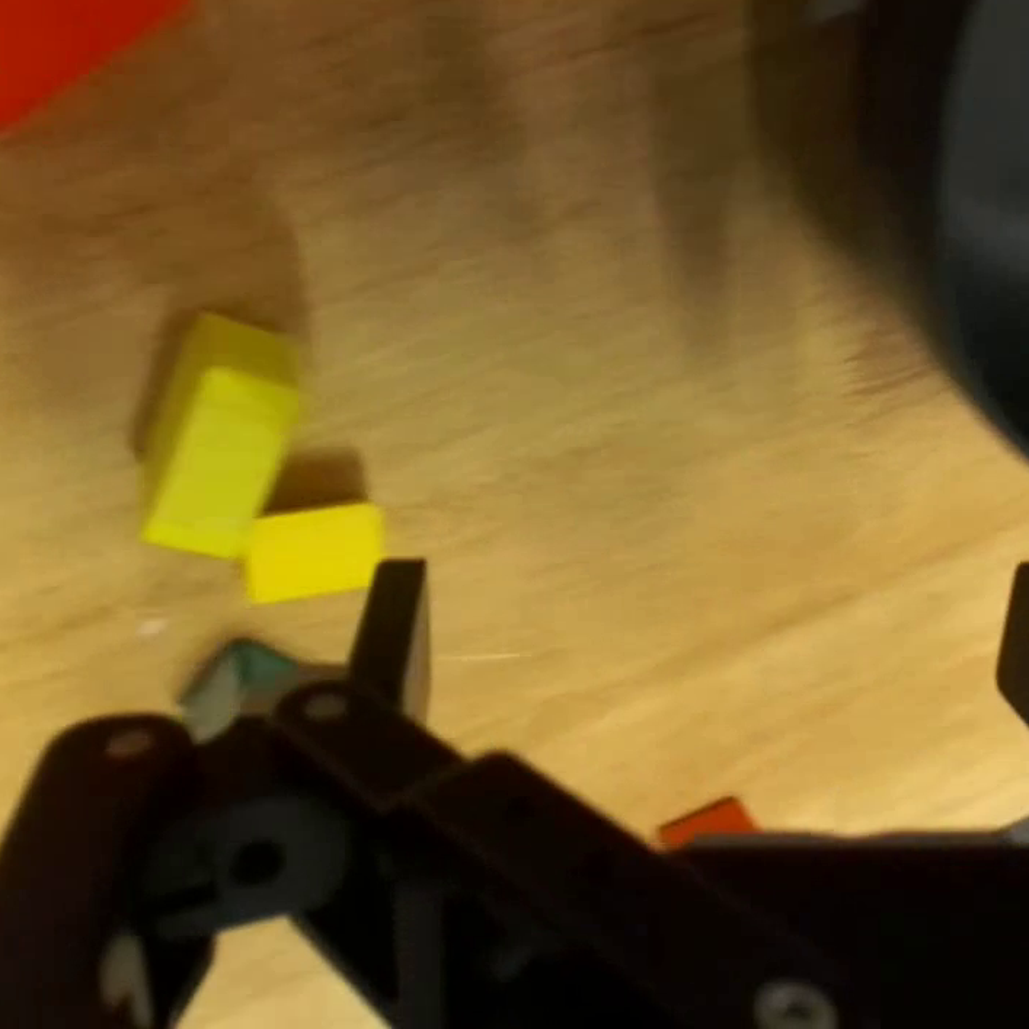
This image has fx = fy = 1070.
* **width of the short yellow block located at column 315, row 552 in scene (inches):** 1
* **the long yellow block located at column 217, row 440 distance to camera (inches):** 8
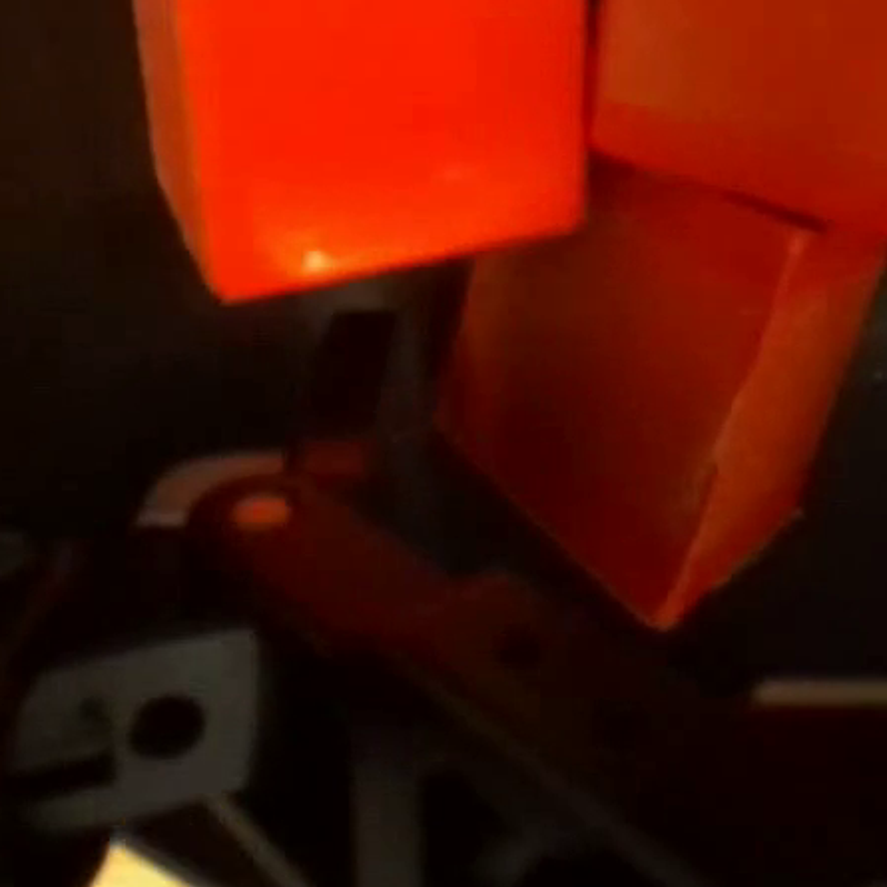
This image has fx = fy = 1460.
* **the dark red block located at column 640, row 377 distance to camera (inches):** 6
